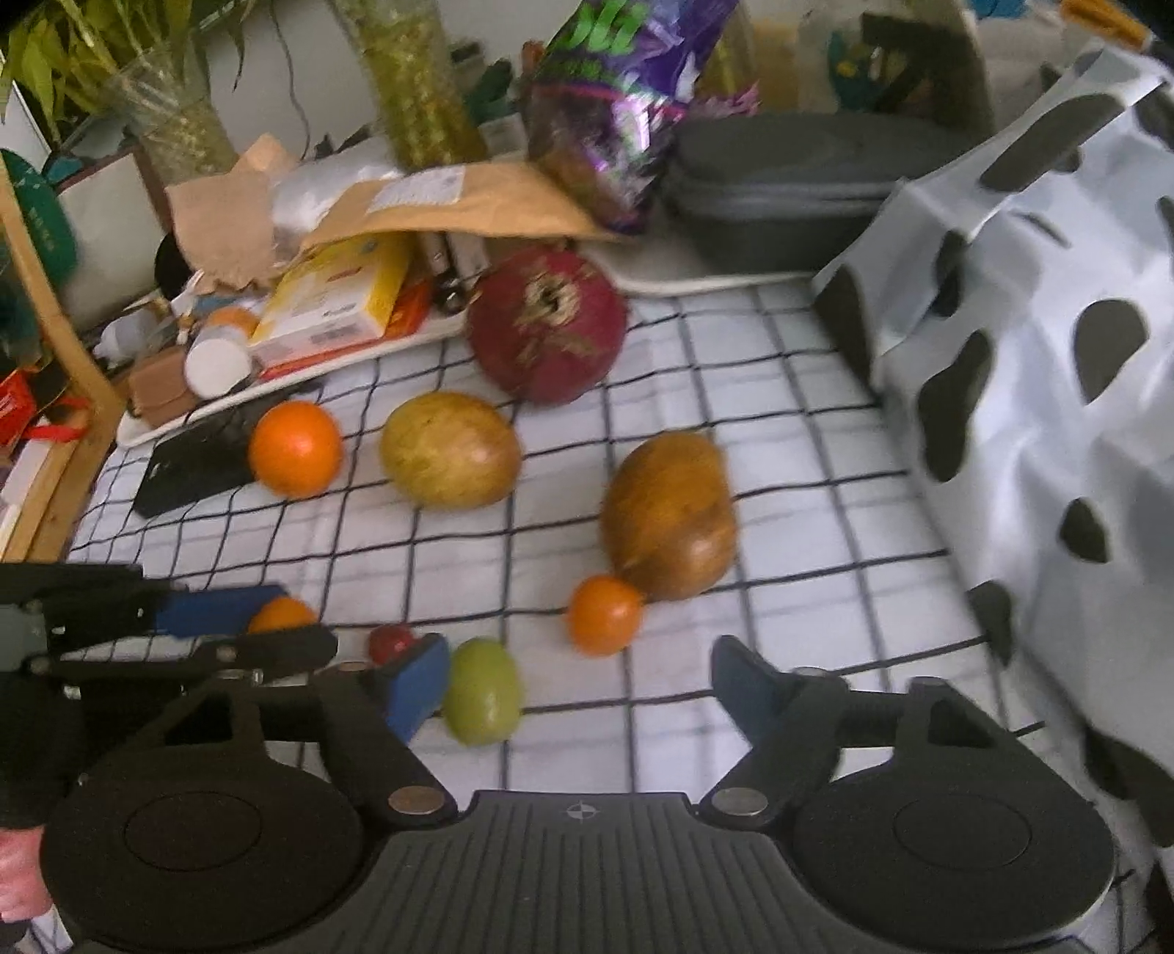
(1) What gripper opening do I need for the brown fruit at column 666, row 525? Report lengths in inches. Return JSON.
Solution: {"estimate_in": 1.9}
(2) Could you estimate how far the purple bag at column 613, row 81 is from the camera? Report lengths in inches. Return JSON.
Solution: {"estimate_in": 9.8}
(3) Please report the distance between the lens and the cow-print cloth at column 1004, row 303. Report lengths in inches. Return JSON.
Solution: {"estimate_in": 6.1}
